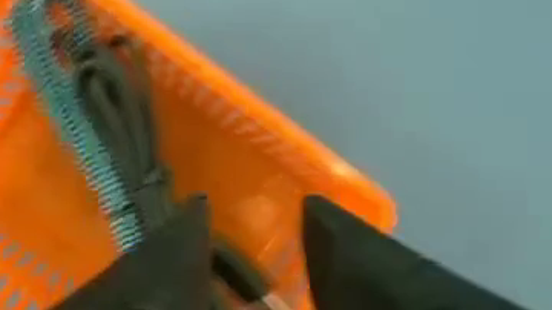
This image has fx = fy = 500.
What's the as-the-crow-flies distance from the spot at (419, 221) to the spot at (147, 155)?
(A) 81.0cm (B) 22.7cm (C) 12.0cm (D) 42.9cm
C
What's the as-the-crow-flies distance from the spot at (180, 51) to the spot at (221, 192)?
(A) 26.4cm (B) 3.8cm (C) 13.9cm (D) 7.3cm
D
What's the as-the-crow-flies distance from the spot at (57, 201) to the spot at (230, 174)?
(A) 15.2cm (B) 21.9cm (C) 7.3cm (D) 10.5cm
C
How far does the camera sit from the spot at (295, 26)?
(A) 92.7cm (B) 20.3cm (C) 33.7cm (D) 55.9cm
B
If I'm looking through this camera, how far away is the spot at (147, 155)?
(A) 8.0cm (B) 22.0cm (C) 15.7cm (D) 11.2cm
C
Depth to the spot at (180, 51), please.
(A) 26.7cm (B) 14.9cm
B
